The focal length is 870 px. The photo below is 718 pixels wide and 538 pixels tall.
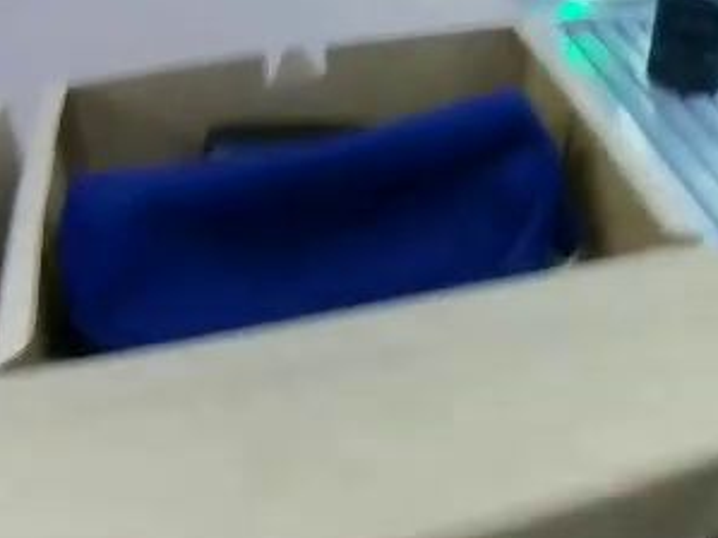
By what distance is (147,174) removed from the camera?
0.323 m

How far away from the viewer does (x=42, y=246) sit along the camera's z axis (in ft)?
0.997

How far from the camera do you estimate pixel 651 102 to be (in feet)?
2.533

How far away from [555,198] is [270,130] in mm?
143

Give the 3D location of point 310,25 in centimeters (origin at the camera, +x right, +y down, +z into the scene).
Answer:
(-3.6, -17.0, 59.5)

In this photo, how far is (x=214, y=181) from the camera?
322 mm

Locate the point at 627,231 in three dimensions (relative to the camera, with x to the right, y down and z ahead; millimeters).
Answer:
(100, -14, 314)

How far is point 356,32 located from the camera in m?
0.586

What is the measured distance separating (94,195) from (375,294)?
0.114m

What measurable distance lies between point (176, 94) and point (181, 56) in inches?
7.48

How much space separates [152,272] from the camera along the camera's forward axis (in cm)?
32.1

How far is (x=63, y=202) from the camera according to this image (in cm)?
34.6

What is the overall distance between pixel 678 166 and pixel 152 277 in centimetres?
51.4

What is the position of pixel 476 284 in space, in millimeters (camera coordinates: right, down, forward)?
(45, 6, 332)

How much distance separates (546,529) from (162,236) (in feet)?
0.854

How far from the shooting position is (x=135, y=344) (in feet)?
1.029

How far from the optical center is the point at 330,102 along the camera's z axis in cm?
41.3

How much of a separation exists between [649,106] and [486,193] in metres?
0.489
